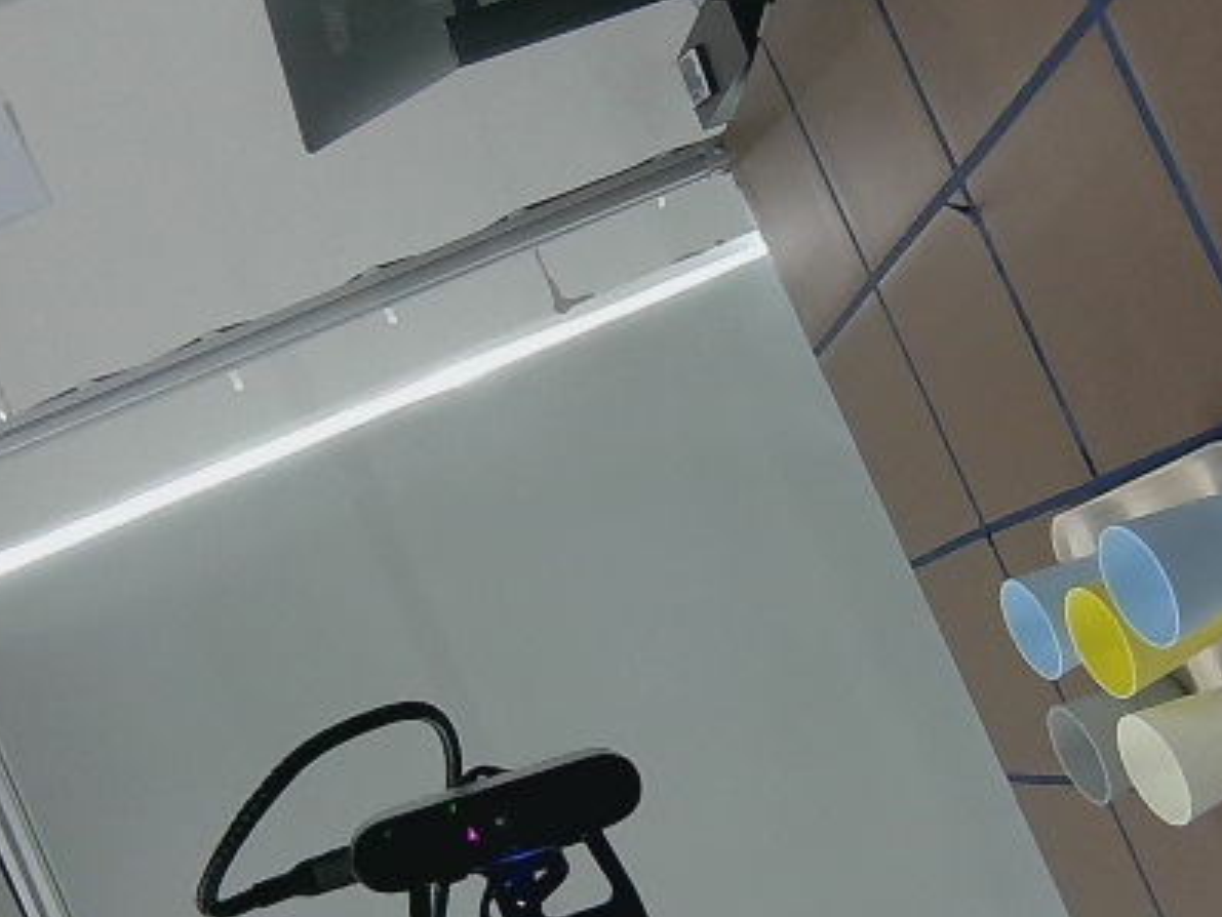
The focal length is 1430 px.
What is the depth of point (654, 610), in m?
2.510
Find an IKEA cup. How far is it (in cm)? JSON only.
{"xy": [1183, 564], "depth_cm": 78.7}
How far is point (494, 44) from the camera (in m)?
1.216
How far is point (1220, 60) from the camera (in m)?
0.695
